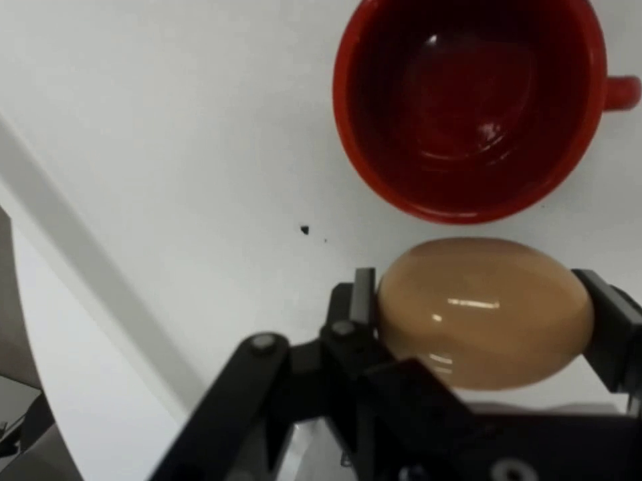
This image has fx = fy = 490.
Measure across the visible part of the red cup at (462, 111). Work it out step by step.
True size ≈ 9.3 cm
Endpoints: (334, 111), (602, 111)
Apparent size = 602 − 334 = 268 px
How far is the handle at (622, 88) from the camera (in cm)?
17.8
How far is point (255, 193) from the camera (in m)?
0.280
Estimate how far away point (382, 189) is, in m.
0.184
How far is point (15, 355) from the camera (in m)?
1.390
